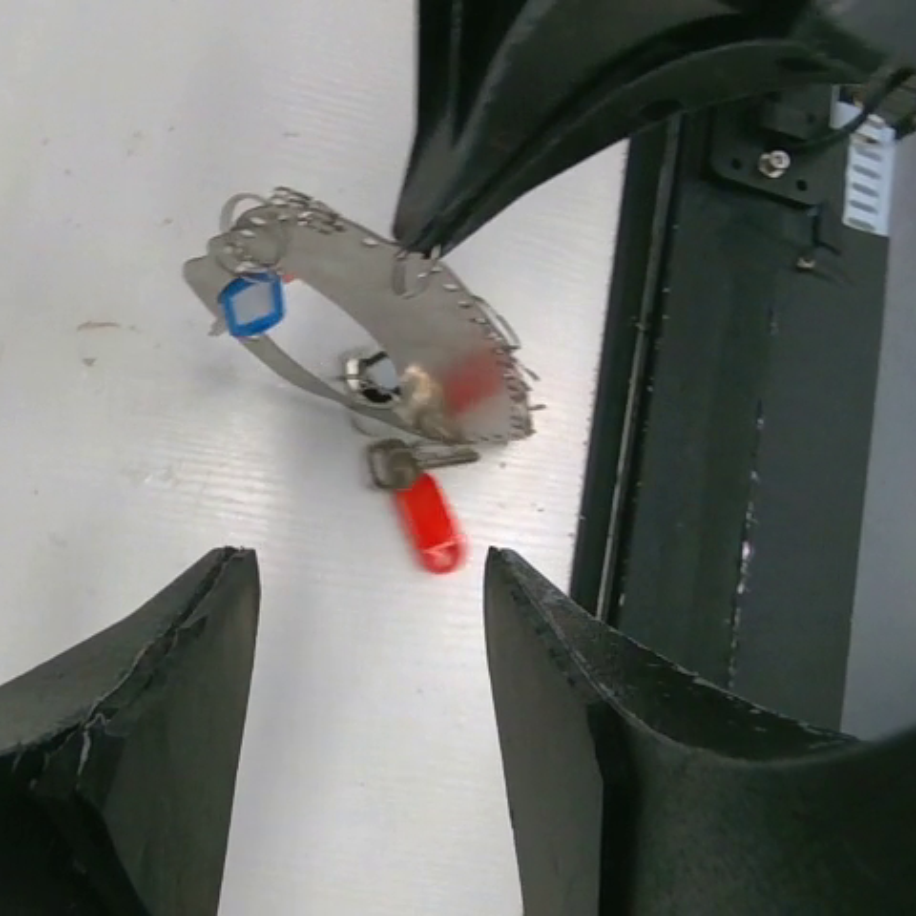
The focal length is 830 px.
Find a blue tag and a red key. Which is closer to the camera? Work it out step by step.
Blue tag: pixel (250, 296), depth ≈ 26.9 cm
Red key: pixel (418, 500), depth ≈ 37.3 cm
Comparison: 26.9 < 37.3
Closer to the camera: blue tag
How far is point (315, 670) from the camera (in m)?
0.363
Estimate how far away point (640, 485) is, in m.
0.406
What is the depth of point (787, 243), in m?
0.438
